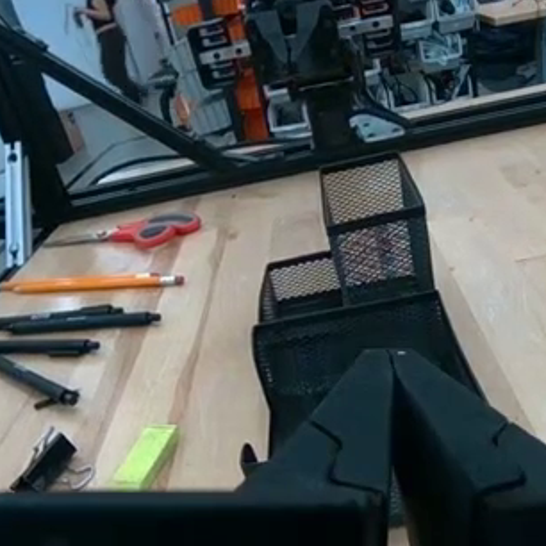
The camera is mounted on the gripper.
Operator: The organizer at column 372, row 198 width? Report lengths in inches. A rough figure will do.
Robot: 2
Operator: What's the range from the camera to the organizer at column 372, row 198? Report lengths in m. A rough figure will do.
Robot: 0.34
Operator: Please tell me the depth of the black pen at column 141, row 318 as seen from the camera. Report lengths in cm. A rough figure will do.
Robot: 44
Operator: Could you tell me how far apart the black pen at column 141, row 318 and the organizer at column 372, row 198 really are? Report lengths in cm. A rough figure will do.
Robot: 21
